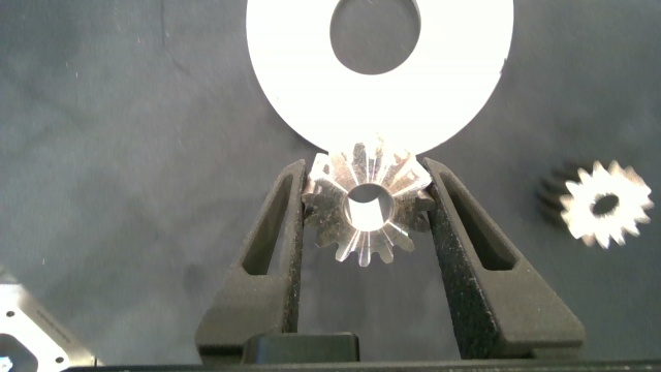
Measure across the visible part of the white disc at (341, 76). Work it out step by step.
Real size: about 13.1 cm
Edges: (257, 76), (499, 76)
Apparent size = 499 - 257 = 242 px
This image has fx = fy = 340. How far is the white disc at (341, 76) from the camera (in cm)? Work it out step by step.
Depth = focal length * real size / apparent size = 340 * 13.1 / 242 = 18.4 cm
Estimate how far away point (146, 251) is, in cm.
22.5
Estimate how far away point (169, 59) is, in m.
0.196
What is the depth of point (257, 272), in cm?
8.3
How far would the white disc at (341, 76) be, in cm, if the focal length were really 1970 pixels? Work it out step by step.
Depth = focal length * real size / apparent size = 1970 * 13.1 / 242 = 106.6 cm
